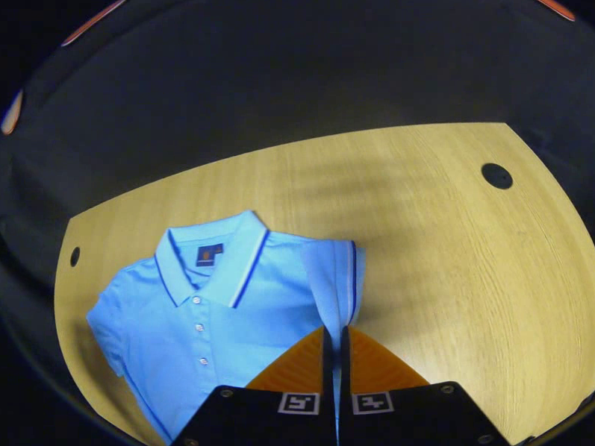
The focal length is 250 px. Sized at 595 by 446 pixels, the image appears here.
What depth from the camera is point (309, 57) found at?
8.17 inches

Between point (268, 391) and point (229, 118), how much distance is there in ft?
1.109

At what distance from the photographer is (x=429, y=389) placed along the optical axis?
57 mm

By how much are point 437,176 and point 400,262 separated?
15.3cm

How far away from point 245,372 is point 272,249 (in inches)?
6.30

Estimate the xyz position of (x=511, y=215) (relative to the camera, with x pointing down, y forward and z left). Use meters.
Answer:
(-0.011, 0.222, -0.277)

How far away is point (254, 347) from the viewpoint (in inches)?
8.40

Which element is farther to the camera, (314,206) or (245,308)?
(314,206)

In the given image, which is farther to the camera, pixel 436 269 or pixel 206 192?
pixel 206 192

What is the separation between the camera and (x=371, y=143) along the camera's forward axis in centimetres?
33.9

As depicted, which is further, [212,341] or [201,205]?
[201,205]

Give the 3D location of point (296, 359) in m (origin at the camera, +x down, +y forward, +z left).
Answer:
(0.076, 0.100, 0.003)

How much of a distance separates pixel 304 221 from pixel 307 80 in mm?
200

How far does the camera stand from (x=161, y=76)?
19.3 centimetres

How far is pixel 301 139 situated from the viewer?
0.371 meters

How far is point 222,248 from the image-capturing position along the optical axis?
29.0 centimetres

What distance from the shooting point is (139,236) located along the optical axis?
343 mm

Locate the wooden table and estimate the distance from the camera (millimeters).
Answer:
(449, 262), 217 millimeters
